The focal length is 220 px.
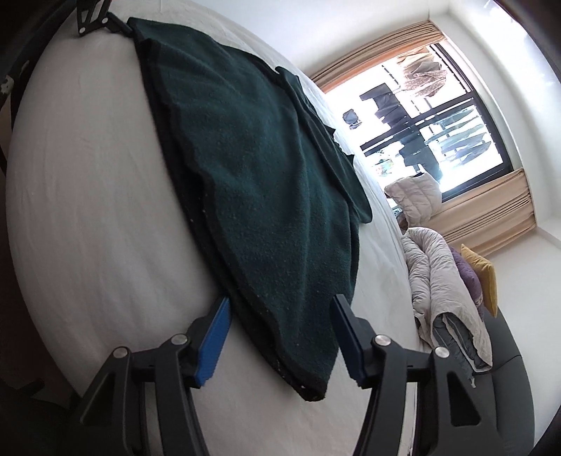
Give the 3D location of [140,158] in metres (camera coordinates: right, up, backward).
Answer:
(-0.088, 0.054, -0.107)

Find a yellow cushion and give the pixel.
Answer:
[484,277]

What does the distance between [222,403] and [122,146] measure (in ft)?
0.537

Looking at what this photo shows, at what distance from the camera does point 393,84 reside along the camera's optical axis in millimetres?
2611

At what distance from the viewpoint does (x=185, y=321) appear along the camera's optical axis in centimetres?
10.0

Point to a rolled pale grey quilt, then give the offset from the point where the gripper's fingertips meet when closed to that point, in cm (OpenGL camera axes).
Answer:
[442,291], offset (79.2, -19.6, -69.1)

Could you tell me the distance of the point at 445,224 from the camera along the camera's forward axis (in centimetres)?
204.3

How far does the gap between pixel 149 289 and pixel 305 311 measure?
4.73 inches

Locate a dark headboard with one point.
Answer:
(508,386)

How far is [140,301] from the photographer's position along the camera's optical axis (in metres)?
0.085

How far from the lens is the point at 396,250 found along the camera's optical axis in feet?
3.139

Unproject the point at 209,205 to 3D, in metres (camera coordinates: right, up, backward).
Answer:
(-0.044, 0.024, -0.128)

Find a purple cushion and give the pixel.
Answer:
(466, 277)

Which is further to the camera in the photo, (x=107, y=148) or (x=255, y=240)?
(x=255, y=240)

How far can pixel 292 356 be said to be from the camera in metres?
0.132

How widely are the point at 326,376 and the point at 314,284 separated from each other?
0.287ft

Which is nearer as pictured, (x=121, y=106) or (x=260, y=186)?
(x=121, y=106)

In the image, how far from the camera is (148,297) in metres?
0.089

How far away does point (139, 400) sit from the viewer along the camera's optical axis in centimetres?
4.8

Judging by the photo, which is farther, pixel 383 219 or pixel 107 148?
pixel 383 219

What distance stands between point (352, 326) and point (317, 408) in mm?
119
